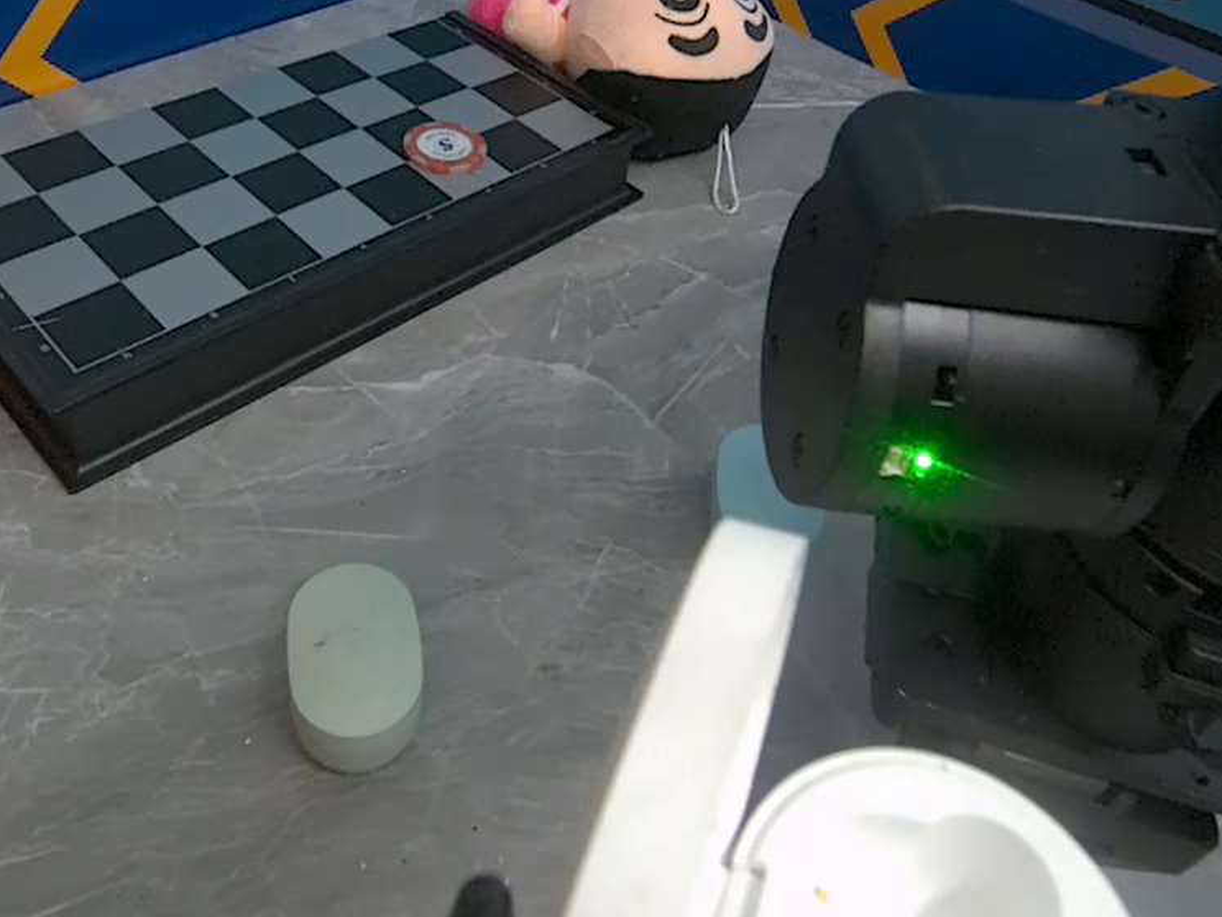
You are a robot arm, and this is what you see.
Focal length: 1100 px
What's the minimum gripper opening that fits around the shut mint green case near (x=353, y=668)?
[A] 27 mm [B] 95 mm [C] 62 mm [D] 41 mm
[D] 41 mm
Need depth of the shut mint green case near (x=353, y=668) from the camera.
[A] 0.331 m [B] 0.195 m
[A] 0.331 m
